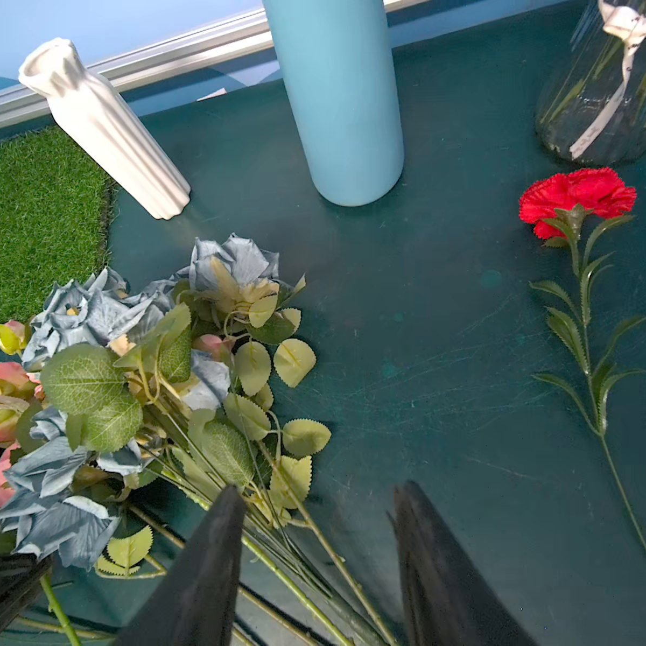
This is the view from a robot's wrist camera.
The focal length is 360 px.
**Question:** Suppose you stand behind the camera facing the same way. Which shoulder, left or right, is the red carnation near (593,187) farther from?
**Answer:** left

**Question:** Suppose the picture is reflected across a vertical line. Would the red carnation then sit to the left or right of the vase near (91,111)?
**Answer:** left

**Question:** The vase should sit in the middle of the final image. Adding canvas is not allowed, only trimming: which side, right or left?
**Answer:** right

